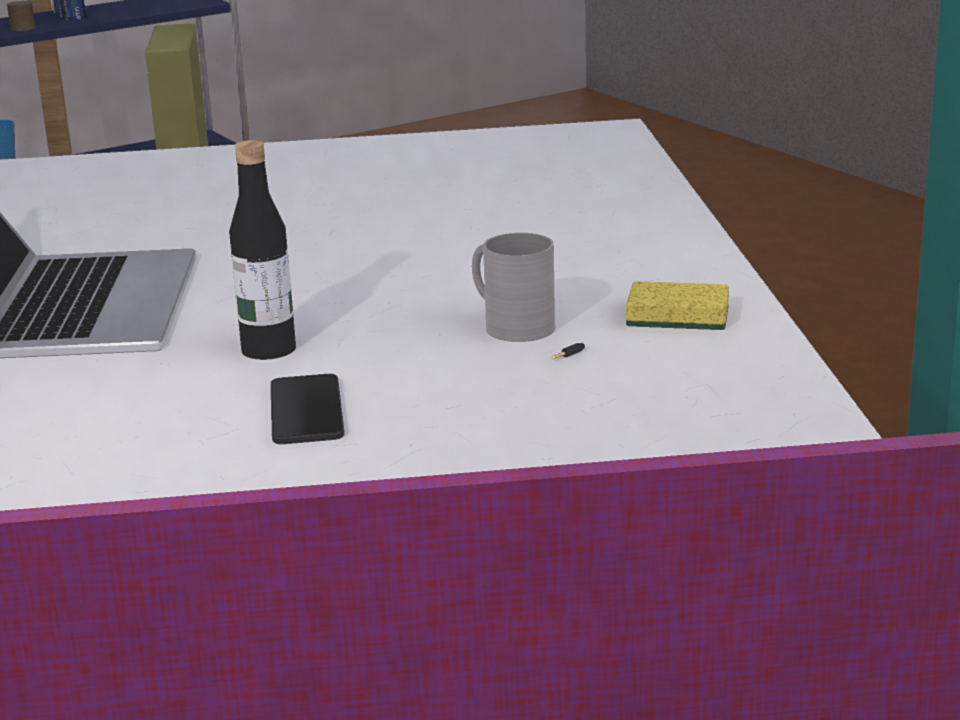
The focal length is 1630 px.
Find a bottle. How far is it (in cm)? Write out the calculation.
Pixel: (260, 262)
Edge pixels: (248, 141), (270, 358)
Size in pixels = √((270 − 248)² + (358 − 141)²) = 218 px
Physical size ≈ 23.6 cm
Depth = focal length × physical size / size in pixels = 1630 × 23.6 / 218 = 176.5 cm
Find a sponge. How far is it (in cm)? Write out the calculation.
Pixel: (677, 305)
Edge pixels: (626, 303), (727, 307)
Size in pixels = √((727 − 626)² + (307 − 303)²) = 101 px
Physical size ≈ 11.0 cm
Depth = focal length × physical size / size in pixels = 1630 × 11.0 / 101 = 177.5 cm
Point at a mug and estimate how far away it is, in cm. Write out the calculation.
Pixel: (517, 286)
Edge pixels: (513, 233), (513, 341)
Size in pixels = 341 − 233 = 108 px
Physical size ≈ 12.4 cm
Depth = focal length × physical size / size in pixels = 1630 × 12.4 / 108 = 187.1 cm
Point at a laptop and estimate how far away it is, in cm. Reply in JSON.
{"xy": [87, 299], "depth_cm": 190.9}
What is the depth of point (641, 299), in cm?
180.6
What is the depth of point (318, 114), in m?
5.507
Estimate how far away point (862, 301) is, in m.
4.033
